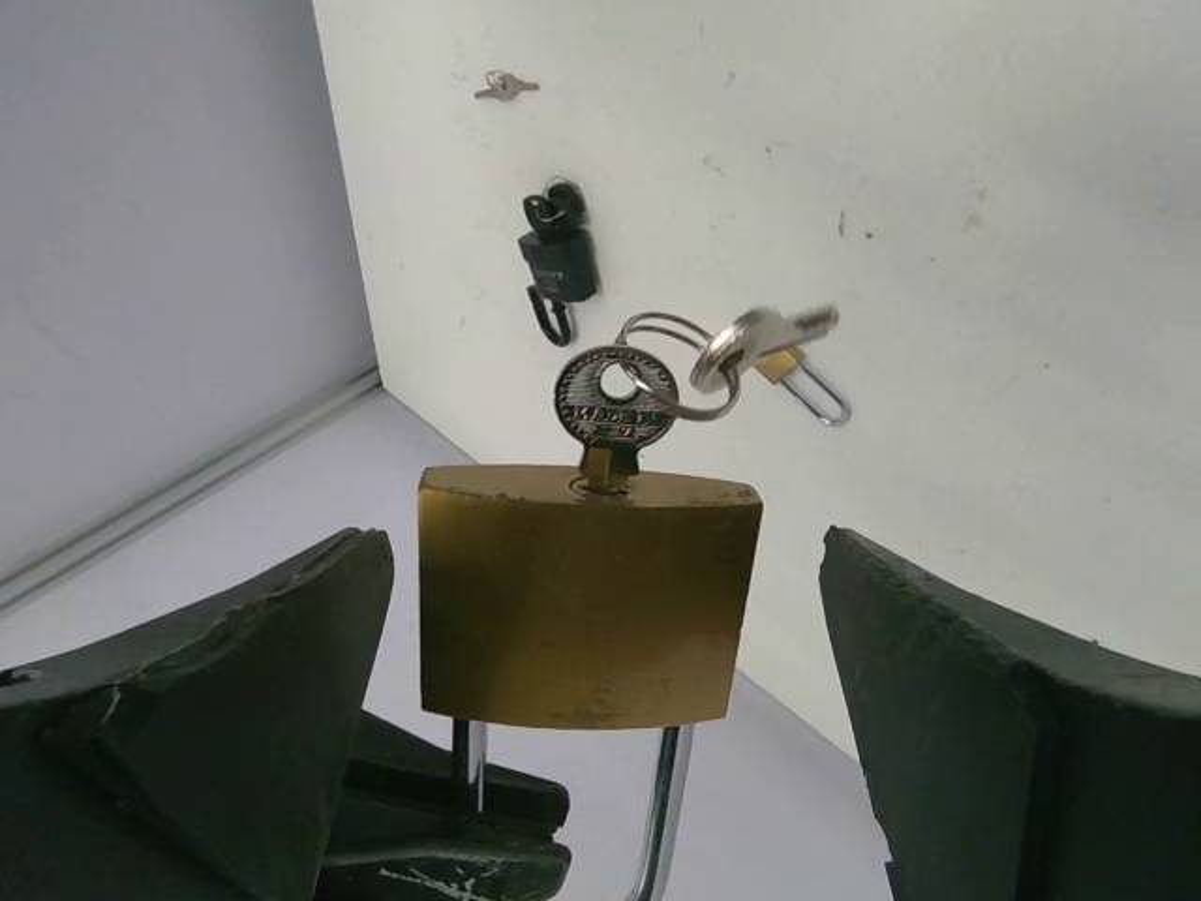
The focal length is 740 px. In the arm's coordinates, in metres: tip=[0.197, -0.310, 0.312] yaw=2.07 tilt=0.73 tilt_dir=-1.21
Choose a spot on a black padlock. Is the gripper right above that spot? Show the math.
Black padlock: pixel (560, 258)
Spot straight below the gripper: (601, 547)
Gap right in the picture ~ -0.278 m
Gap up in the picture ~ -0.153 m (measured parallel to the ground, though from here the point appears above the landing spot)
Picture right, in the arm's axes = (cos(yaw), sin(yaw)) = (cos(2.07), sin(2.07)) = (-0.479, 0.878)
Picture up, in the arm's axes = (-sin(yaw), cos(yaw)) = (-0.878, -0.479)
Move = gap right * picture right + gap up * picture up = -0.278 * (-0.479, 0.878) + (-0.153) * (-0.878, -0.479) = (0.267, -0.171) m
Target = tip + move = (0.197, -0.310) + (0.267, -0.171) = (0.464, -0.481) m
Length of the move = sqrt(0.267**2 + (-0.171)**2) = 0.317 m
Lined up (within 0.02 m)? 0.317 >= 0.02, so no
